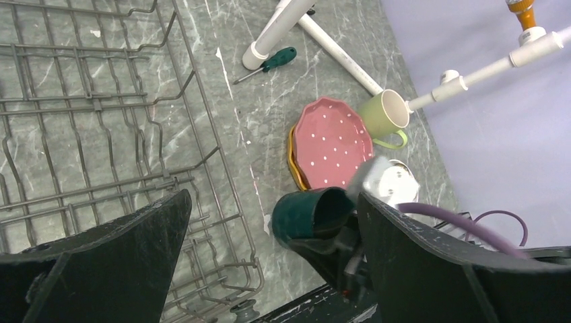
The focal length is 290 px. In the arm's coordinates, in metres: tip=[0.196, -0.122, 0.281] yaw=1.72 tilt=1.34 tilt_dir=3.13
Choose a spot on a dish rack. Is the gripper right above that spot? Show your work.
Dish rack: at (112, 139)
Spot straight below the gripper: (159, 248)
Gap right in the picture ~ -0.079 m
Gap up in the picture ~ 0.126 m
Picture right, in the arm's axes = (cos(yaw), sin(yaw)) = (cos(1.72), sin(1.72)) = (-0.149, 0.989)
Picture up, in the arm's axes = (-sin(yaw), cos(yaw)) = (-0.989, -0.149)
Move = gap right * picture right + gap up * picture up = -0.079 * (-0.149, 0.989) + 0.126 * (-0.989, -0.149) = (-0.113, -0.097) m
New position = tip + move = (0.196, -0.122) + (-0.113, -0.097) = (0.083, -0.219) m
Distance to move = sqrt((-0.113)**2 + (-0.097)**2) = 0.149 m
Lined up (within 0.02 m)? 0.149 >= 0.02, so no
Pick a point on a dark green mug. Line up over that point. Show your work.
Dark green mug: at (312, 212)
Spot straight below the gripper: (159, 248)
Gap right in the picture ~ 0.134 m
Gap up in the picture ~ 0.037 m
Picture right, in the arm's axes = (cos(yaw), sin(yaw)) = (cos(1.72), sin(1.72)) = (-0.149, 0.989)
Picture up, in the arm's axes = (-sin(yaw), cos(yaw)) = (-0.989, -0.149)
Move = gap right * picture right + gap up * picture up = 0.134 * (-0.149, 0.989) + 0.037 * (-0.989, -0.149) = (-0.057, 0.127) m
New position = tip + move = (0.196, -0.122) + (-0.057, 0.127) = (0.139, 0.005) m
Distance to move = sqrt((-0.057)**2 + 0.127**2) = 0.139 m
Lined up already (within 0.02 m)? 0.139 >= 0.02, so no
